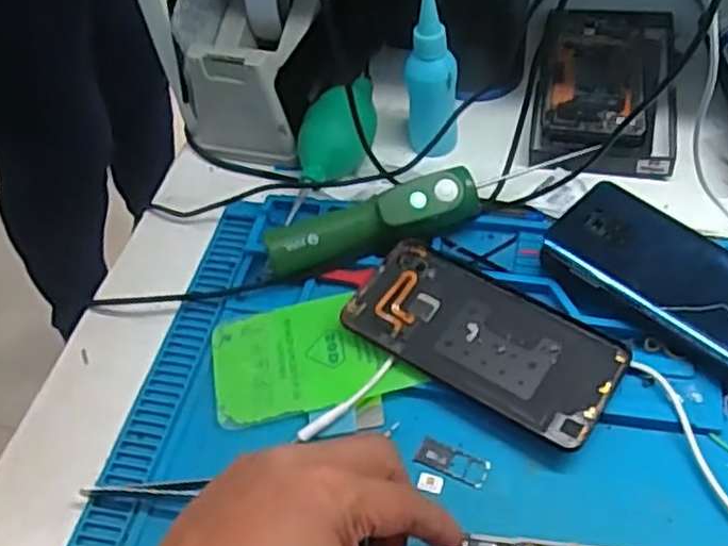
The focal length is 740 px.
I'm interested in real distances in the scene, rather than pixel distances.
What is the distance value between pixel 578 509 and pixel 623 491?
0.03m

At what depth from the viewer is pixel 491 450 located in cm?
39.8

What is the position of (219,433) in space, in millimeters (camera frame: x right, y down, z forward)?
(-79, 89, 422)

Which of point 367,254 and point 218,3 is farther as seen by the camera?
point 218,3

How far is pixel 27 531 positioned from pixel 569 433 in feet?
0.94

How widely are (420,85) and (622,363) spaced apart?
230mm

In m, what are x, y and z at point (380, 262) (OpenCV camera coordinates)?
(0.011, -0.007, 0.464)

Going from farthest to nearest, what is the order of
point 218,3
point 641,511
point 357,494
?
1. point 218,3
2. point 641,511
3. point 357,494

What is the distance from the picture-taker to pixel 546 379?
40.7 centimetres

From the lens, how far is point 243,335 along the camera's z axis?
45.7 cm

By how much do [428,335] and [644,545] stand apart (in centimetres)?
16.0

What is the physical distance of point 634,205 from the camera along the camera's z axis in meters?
0.46

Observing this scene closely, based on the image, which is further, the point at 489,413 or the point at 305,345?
the point at 305,345

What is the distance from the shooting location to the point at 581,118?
0.52m

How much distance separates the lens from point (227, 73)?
19.84 inches

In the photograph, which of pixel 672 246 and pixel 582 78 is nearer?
pixel 672 246

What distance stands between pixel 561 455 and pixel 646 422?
2.02 inches

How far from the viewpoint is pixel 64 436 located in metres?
0.44

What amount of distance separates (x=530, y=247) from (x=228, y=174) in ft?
0.75

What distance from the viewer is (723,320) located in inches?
15.82

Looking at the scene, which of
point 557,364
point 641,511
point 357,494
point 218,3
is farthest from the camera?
point 218,3

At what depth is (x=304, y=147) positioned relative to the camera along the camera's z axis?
0.52 metres

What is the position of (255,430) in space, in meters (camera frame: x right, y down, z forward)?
(-0.059, 0.087, 0.419)
